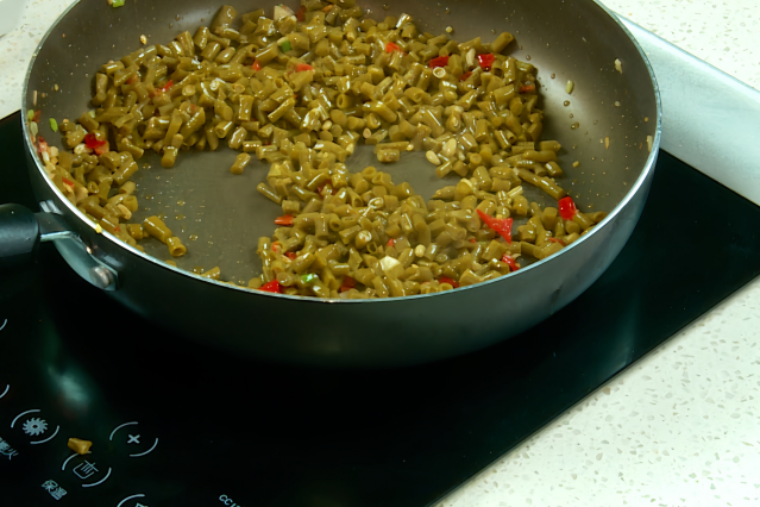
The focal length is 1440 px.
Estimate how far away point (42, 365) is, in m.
0.648
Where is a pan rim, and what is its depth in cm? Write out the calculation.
Location: (338, 301)
Opposite edges: (24, 130), (661, 116)
Span in pixels = √((661 − 24)² + (130 − 116)²) = 637 px
Physical span ≈ 27.2 cm
Depth = focal length × physical span ÷ span in pixels = 1440 × 27.2 ÷ 637 = 61.5 cm
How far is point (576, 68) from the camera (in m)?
0.786
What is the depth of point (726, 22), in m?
0.839
